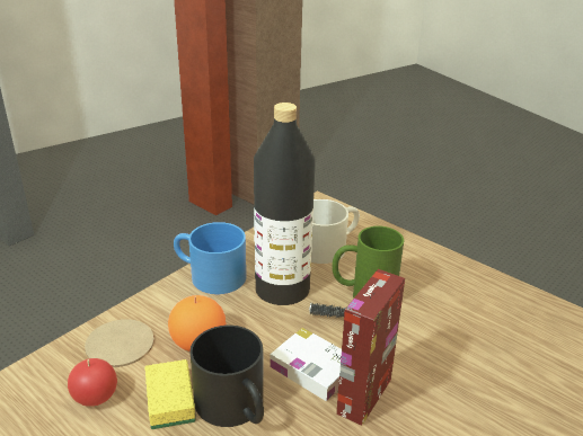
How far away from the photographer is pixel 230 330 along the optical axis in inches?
33.57

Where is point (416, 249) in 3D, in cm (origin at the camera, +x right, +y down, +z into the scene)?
(22.1, 5.6, 116.4)

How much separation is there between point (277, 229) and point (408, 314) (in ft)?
0.81

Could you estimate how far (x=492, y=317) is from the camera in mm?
1012

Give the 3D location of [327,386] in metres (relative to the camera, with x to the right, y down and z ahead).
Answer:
(0.047, 0.218, 0.848)

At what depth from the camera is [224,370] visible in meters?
0.89

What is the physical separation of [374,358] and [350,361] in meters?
0.03

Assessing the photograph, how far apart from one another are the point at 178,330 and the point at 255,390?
172mm

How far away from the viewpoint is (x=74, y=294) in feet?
8.07

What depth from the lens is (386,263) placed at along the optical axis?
97.2 centimetres

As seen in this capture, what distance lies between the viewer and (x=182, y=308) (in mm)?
908

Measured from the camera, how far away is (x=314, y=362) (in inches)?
34.88

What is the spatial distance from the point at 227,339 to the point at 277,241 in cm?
17.4

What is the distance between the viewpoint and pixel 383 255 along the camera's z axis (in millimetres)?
964
